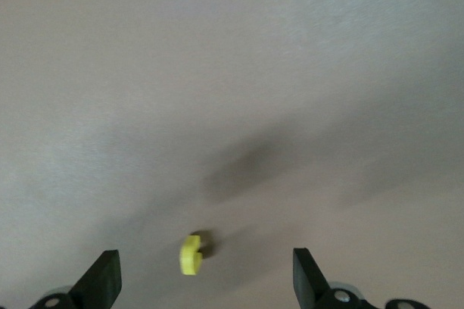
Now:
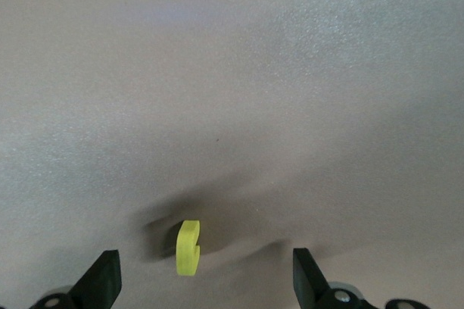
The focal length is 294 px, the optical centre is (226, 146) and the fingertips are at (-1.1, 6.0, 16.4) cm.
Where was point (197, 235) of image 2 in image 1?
[197, 246]
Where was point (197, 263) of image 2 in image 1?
[199, 265]
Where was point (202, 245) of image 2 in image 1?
[203, 251]
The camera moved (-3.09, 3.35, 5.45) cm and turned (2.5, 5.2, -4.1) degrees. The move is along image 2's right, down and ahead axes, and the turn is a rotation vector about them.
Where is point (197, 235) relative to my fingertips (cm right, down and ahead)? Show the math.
Same point in image 1: (197, 246)
Lens distortion: small
Corrected for the turn = (197, 246) rotated by (-2.5, -5.2, 4.1) degrees = (161, 259)
Shift in x = 161 − 197 = -36 px
Pixels from centre = 161 − 226 = -65 px
Depth = (focal length × move right − pixels from centre × move ahead) / shift = (294 × (-3.09) − (-65) × 5.45) / (-36) = (-908.46 − (-354.25)) / (-36) = -554.21 / (-36) = 15.4 cm
Right of the camera = (x − centre x) × depth / focal length = (197 − 226) × 15.4 / 294 = -1.5 cm
Down from the camera = (y − centre y) × depth / focal length = (235 − 146) × 15.4 / 294 = 4.7 cm
From the fingertips = (right, down, depth) − fingertips = (-1.5, 4.7, 15.4) − (-1.1, 6.0, 16.4) = (-0.4, -1.3, -1.0) cm
Between the fingers? maybe
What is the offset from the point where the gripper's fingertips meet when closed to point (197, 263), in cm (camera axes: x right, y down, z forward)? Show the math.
Same point in image 1: (199, 265)
Lens distortion: small
Corrected for the turn = (199, 265) rotated by (-2.5, -5.2, 4.1) degrees = (162, 279)
Shift in x = 162 − 197 = -35 px
Pixels from centre = 162 − 226 = -64 px
Depth = (focal length × move right − pixels from centre × move ahead) / shift = (294 × (-3.09) − (-64) × 5.45) / (-35) = (-908.46 − (-348.8)) / (-35) = -559.66 / (-35) = 16.0 cm
Right of the camera = (x − centre x) × depth / focal length = (197 − 226) × 16.0 / 294 = -1.6 cm
Down from the camera = (y − centre y) × depth / focal length = (263 − 146) × 16.0 / 294 = 6.4 cm
From the fingertips = (right, down, depth) − fingertips = (-1.6, 6.4, 16.0) − (-1.1, 6.0, 16.4) = (-0.5, 0.4, -0.4) cm
Between the fingers? yes
